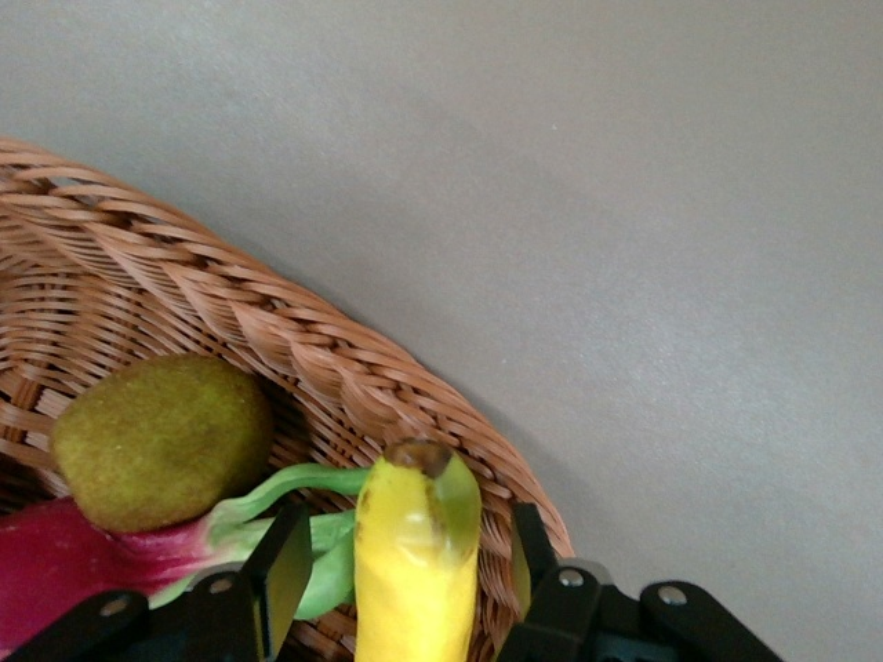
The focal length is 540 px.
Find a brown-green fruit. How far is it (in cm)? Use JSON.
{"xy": [160, 439], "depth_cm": 17.1}
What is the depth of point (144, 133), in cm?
22.1
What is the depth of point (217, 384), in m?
0.188
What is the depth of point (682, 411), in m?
0.224
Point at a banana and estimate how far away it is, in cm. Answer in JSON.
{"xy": [414, 553], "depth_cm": 14.1}
